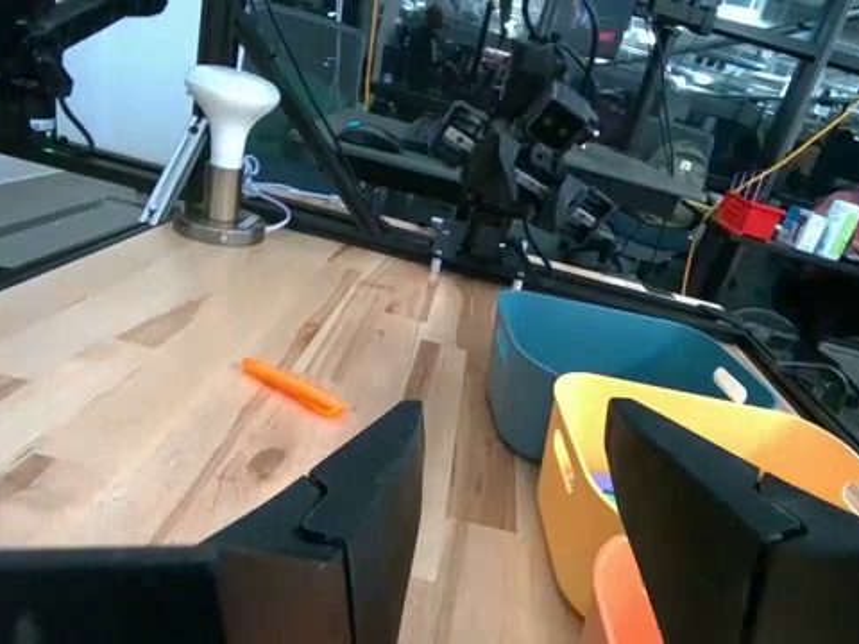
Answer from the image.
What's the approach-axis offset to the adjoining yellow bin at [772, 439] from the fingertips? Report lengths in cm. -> 24.3
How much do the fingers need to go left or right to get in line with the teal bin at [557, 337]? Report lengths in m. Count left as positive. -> -0.074
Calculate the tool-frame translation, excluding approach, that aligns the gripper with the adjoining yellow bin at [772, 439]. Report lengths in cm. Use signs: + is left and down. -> [-20.0, 15.4]
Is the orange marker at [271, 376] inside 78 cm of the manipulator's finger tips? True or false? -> True
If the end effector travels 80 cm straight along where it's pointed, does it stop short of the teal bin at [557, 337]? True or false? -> False
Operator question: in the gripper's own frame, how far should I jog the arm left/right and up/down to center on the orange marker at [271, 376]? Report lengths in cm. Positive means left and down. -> [14.5, 12.4]
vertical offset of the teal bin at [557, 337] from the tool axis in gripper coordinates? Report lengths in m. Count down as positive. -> 0.133
